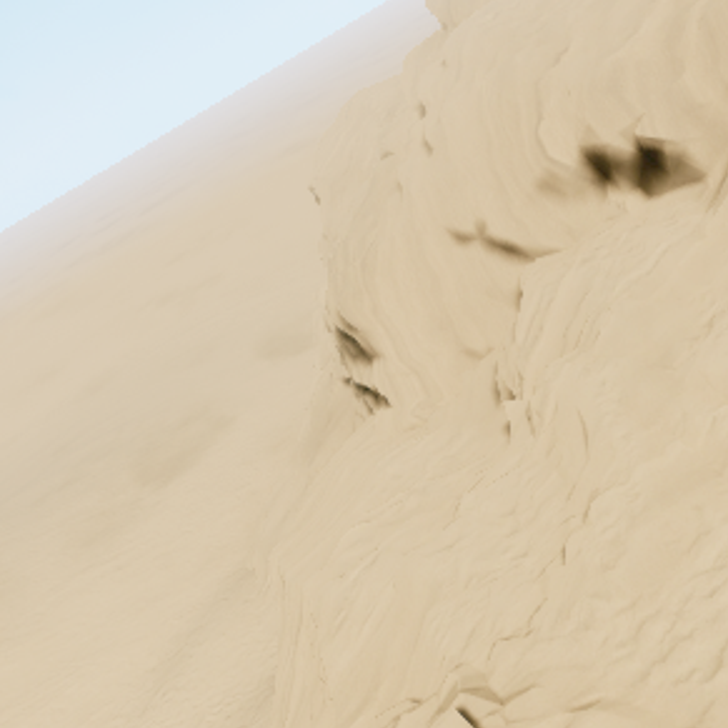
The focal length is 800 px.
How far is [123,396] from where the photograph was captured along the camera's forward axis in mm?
82792

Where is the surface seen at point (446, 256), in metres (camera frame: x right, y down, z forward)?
(2.60, -3.42, 24.42)

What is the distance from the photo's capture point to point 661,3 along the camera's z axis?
61.0 feet

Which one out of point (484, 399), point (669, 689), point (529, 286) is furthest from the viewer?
point (484, 399)

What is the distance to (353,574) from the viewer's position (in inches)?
758

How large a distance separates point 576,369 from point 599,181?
633 cm

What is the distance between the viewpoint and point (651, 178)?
2092 cm

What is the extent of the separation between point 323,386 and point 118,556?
16135mm

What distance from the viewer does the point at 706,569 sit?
13395mm

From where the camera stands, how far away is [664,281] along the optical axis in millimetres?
18503

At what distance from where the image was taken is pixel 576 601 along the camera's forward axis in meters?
14.3

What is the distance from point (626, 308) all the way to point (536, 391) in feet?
9.47

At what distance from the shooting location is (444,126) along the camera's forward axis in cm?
2229

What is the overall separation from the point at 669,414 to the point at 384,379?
13.2 m

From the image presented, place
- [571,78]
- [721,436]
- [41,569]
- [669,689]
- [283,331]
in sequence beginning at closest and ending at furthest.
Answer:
[669,689], [721,436], [571,78], [41,569], [283,331]

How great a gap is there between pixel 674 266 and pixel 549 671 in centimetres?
970

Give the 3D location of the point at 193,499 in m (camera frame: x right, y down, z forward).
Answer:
(-9.72, 7.30, 51.85)

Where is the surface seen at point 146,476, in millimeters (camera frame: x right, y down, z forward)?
(-13829, 6568, 57249)

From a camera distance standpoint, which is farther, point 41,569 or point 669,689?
point 41,569

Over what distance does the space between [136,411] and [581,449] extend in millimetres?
61717

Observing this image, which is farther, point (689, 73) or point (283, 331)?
point (283, 331)

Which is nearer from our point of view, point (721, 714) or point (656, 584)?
point (721, 714)

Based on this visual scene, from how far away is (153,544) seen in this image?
161 ft
